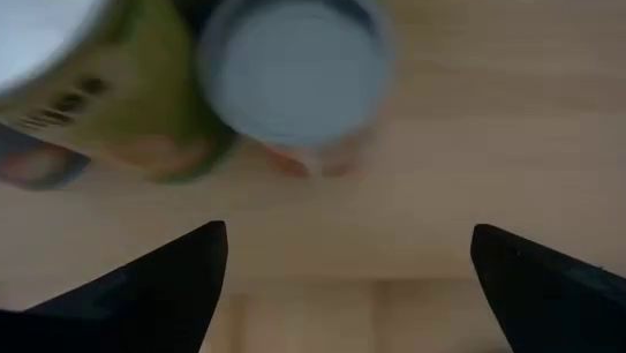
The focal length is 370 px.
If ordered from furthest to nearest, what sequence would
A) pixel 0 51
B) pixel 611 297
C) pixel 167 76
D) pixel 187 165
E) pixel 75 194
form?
pixel 75 194 → pixel 187 165 → pixel 167 76 → pixel 0 51 → pixel 611 297

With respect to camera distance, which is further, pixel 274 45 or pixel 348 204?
pixel 348 204

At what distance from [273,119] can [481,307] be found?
14.9 centimetres

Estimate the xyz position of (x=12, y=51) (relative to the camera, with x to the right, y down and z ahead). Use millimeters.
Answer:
(-72, -30, 91)

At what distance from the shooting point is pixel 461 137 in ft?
0.572

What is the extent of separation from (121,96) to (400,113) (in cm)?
12.1

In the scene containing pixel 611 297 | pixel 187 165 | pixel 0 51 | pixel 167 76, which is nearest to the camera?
pixel 611 297

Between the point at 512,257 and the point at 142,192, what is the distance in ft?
0.537

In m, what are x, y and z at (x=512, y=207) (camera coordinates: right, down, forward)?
(0.090, 0.014, 0.165)

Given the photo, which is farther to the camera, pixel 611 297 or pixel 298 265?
pixel 298 265

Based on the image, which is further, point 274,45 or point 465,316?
point 465,316

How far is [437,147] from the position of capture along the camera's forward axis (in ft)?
0.573

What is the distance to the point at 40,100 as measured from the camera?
0.094m

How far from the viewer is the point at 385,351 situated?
193 mm

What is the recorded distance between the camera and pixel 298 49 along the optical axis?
134 mm

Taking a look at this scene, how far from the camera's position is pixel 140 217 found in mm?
182

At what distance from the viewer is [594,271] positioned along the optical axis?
0.074 m

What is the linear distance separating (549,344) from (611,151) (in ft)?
0.440

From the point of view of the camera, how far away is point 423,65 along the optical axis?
184 millimetres

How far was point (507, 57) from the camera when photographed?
180 millimetres

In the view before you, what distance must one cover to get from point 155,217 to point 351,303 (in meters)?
0.110

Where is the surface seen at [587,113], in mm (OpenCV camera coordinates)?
(129, -30, 171)

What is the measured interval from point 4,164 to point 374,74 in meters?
0.154
